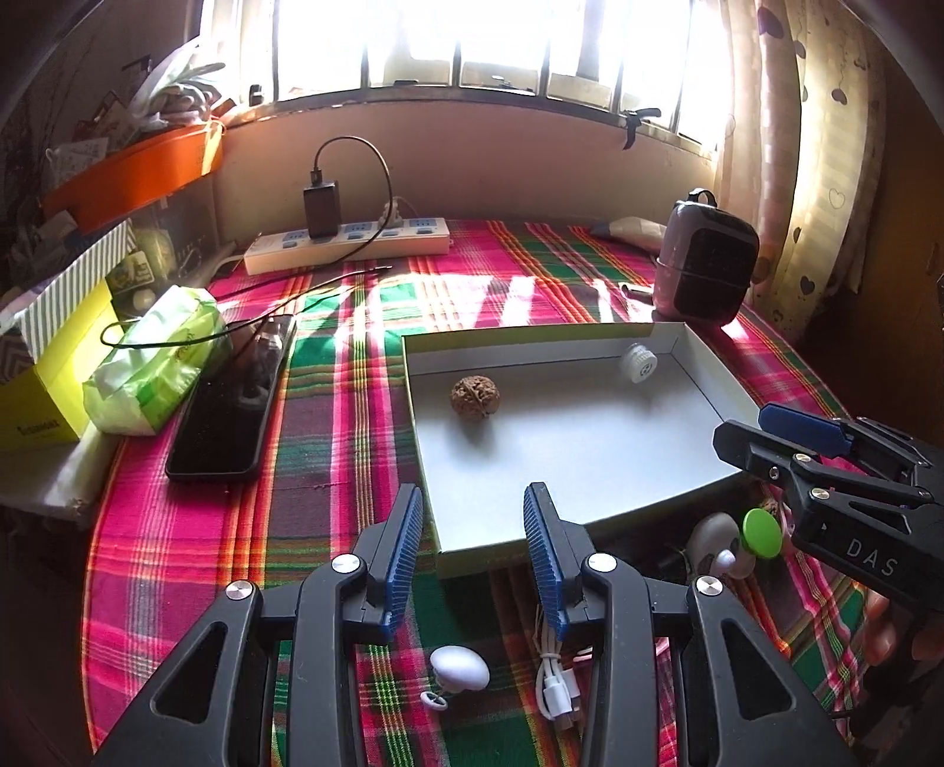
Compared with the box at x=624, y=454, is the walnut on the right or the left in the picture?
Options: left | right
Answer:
left
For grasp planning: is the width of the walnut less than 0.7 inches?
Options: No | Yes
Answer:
No
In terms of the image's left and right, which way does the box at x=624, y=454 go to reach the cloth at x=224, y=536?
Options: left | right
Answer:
left
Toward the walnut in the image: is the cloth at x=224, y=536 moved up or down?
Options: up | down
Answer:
up
